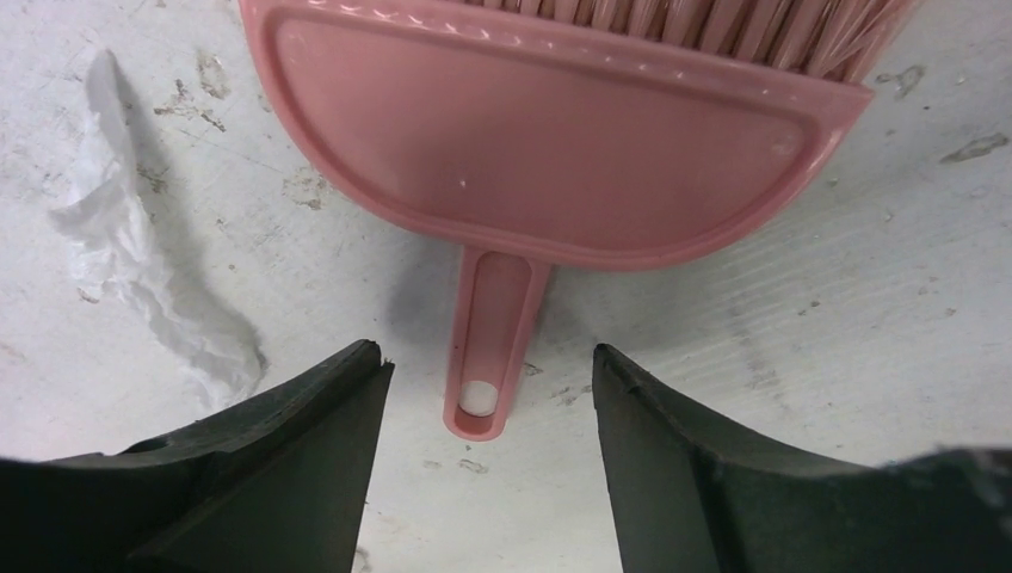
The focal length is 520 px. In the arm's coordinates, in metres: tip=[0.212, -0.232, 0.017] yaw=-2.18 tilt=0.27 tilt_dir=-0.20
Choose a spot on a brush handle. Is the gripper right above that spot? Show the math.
Brush handle: at (504, 279)
Where the gripper would land: (488, 336)
Offset right in the image ≈ 0.005 m
Offset up in the image ≈ 0.021 m
Image right, in the arm's axes = (cos(yaw), sin(yaw)) = (cos(-2.18), sin(-2.18)) = (-0.572, -0.820)
Image up, in the arm's axes = (-sin(yaw), cos(yaw)) = (0.820, -0.572)
Move = offset right × image right + offset up × image up = 0.005 × (-0.572, -0.820) + 0.021 × (0.820, -0.572) = (0.014, -0.016) m
Goal = tip + move = (0.212, -0.232) + (0.014, -0.016) = (0.226, -0.248) m
Distance to move = √(0.014² + (-0.016)²) = 0.021 m
Lined up (within 0.02 m)? 0.021 ≥ 0.02, so no
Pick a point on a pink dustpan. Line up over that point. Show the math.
Pink dustpan: at (556, 143)
Where the gripper would land: (488, 336)
Offset right in the image ≈ 0.017 m
Offset up in the image ≈ 0.063 m
Image right, in the arm's axes = (cos(yaw), sin(yaw)) = (cos(-2.18), sin(-2.18)) = (-0.572, -0.820)
Image up, in the arm's axes = (-sin(yaw), cos(yaw)) = (0.820, -0.572)
Move = offset right × image right + offset up × image up = 0.017 × (-0.572, -0.820) + 0.063 × (0.820, -0.572) = (0.042, -0.050) m
Goal = tip + move = (0.212, -0.232) + (0.042, -0.050) = (0.254, -0.282) m
Distance to move = √(0.042² + (-0.050)²) = 0.065 m
Already lined up (within 0.02 m)? 0.065 ≥ 0.02, so no
